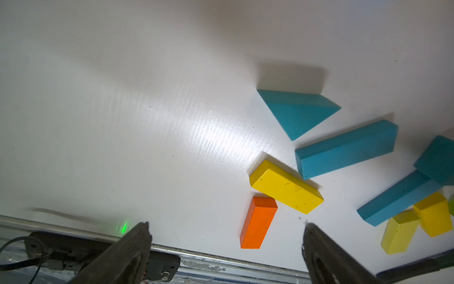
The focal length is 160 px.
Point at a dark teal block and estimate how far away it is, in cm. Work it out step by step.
Location: (368, 142)
Endpoints: (343, 133), (353, 164)
Size in pixels = √((353 − 343)² + (164 − 133)²) = 33 px
Actual size ≈ 3.1 cm
Distance = focal length × actual size ÷ size in pixels = 160 × 3.1 ÷ 33 = 15.0 cm
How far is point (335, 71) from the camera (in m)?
0.13
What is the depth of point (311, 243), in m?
0.09
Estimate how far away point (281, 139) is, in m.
0.16
